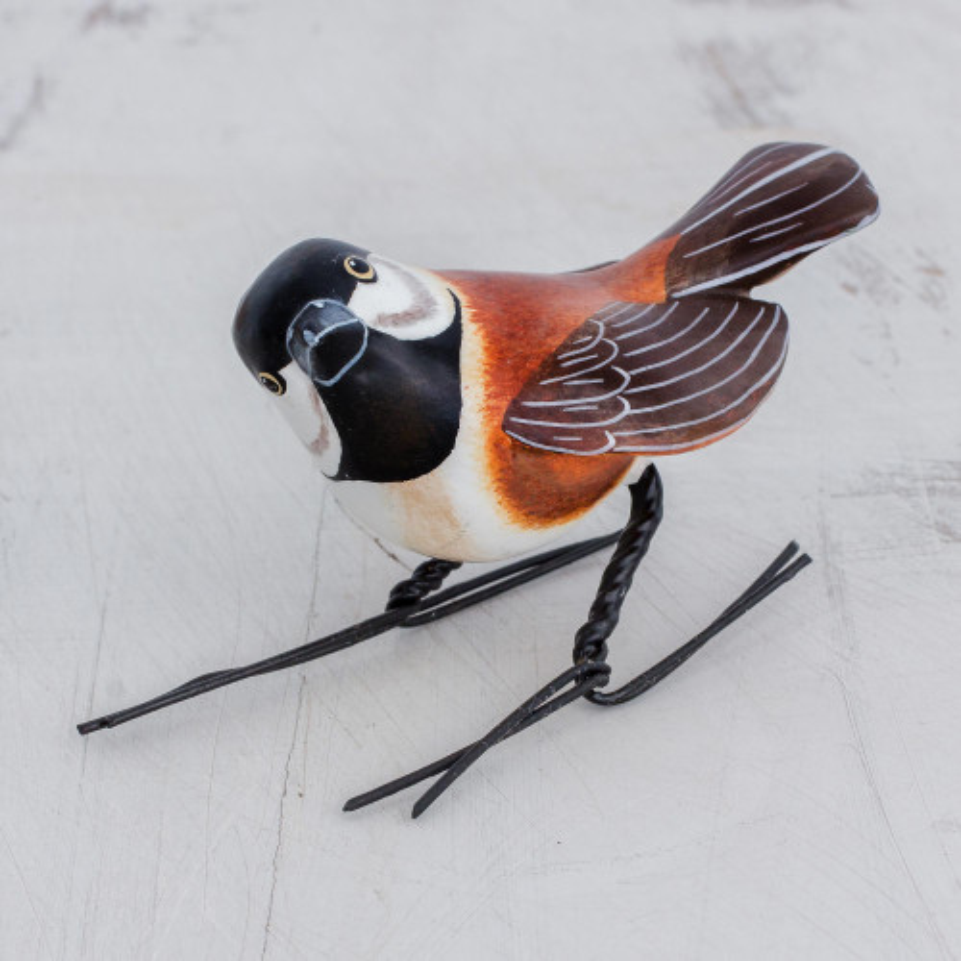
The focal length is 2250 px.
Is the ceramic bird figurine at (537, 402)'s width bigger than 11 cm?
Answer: No
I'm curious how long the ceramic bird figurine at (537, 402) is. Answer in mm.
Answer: I'd guess 135 mm.
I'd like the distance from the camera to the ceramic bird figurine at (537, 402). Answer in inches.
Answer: Around 12.4 in.
